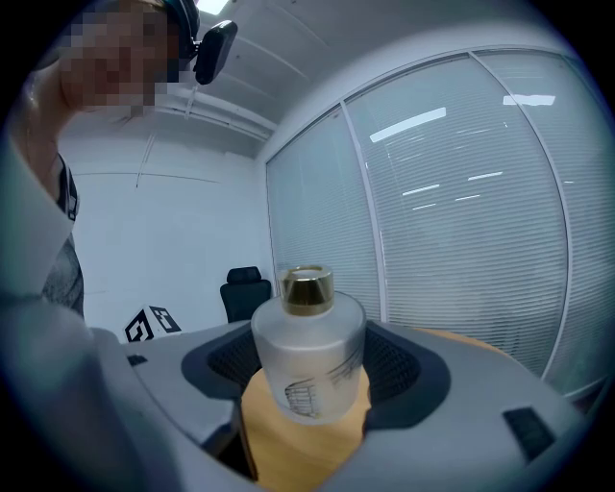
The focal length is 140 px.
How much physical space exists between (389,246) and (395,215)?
17.2cm

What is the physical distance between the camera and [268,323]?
6.9 cm

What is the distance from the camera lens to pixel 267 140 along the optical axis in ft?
4.96

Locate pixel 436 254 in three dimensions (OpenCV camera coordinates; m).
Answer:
(0.624, 0.021, 0.582)

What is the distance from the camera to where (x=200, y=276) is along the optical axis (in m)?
1.21

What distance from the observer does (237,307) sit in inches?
50.89

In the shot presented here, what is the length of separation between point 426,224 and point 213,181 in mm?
1929

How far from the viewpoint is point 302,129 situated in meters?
1.09

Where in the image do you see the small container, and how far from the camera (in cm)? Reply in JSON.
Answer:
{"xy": [309, 355], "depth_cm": 5.5}

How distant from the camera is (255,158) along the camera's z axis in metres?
1.71

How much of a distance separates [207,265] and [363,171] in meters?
1.57

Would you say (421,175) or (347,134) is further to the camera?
(347,134)

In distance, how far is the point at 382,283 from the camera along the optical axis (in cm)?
76.6

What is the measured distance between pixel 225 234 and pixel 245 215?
1.081 feet

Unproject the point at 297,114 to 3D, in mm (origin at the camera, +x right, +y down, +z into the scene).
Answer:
(-128, -1364, 1150)

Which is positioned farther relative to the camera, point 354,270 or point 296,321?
point 354,270

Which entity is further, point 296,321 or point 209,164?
point 209,164

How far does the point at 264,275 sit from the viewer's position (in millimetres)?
1604
